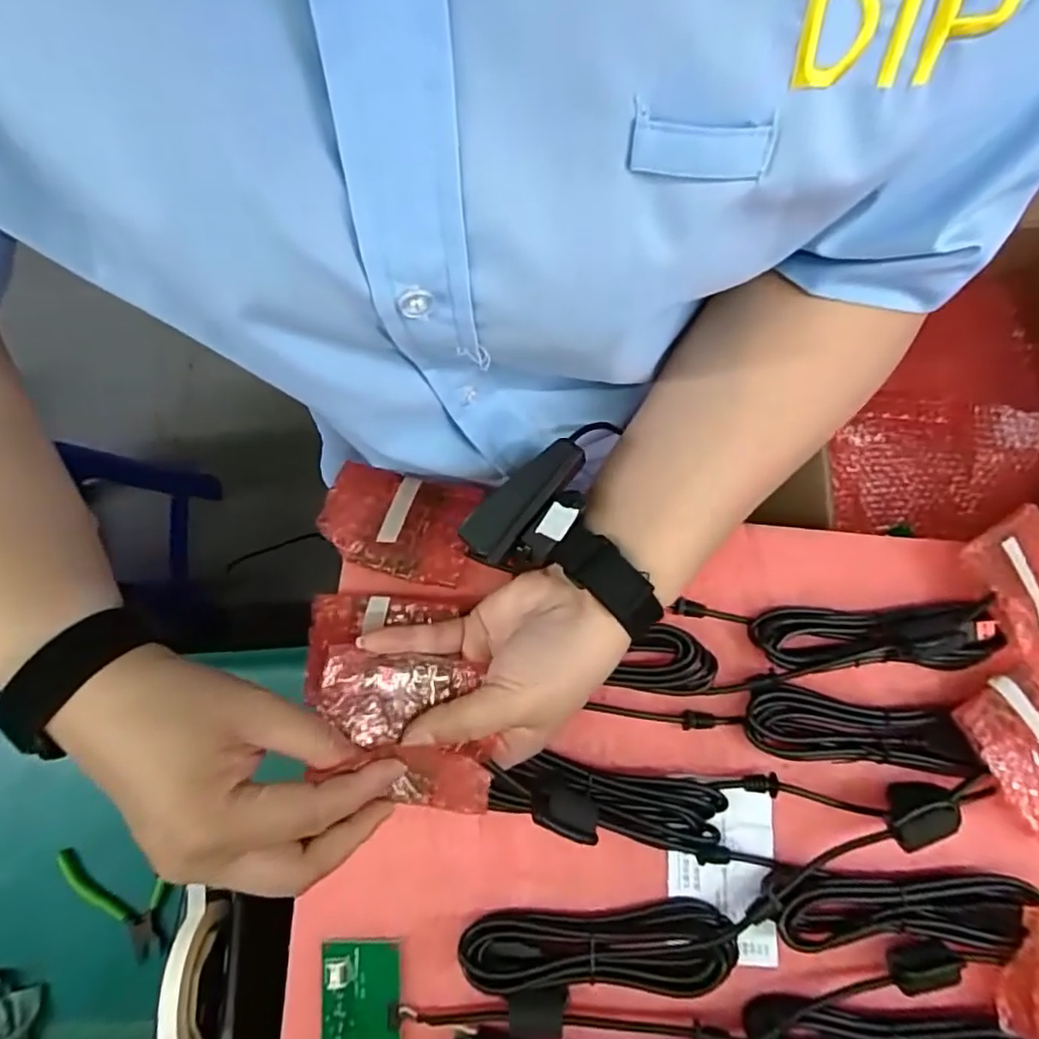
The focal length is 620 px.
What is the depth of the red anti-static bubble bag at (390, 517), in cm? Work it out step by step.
Endpoints: (317, 520), (466, 557)
Physical span ≈ 10.0 cm
Apparent span = √((466 - 317)² + (557 - 520)²) = 154 px
Depth = focal length · physical span / apparent span = 620 · 10.0 / 154 = 40.3 cm
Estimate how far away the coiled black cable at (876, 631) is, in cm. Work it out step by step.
Endpoints: (753, 644), (1002, 633)
Physical span ≈ 14.5 cm
Apparent span = √((1002 - 753)² + (644 - 633)²) = 249 px
Depth = focal length · physical span / apparent span = 620 · 14.5 / 249 = 36.1 cm
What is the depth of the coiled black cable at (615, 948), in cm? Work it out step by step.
Endpoints: (457, 948), (737, 948)
Physical span ≈ 15.2 cm
Apparent span = 737 - 457 = 280 px
Depth = focal length · physical span / apparent span = 620 · 15.2 / 280 = 33.7 cm
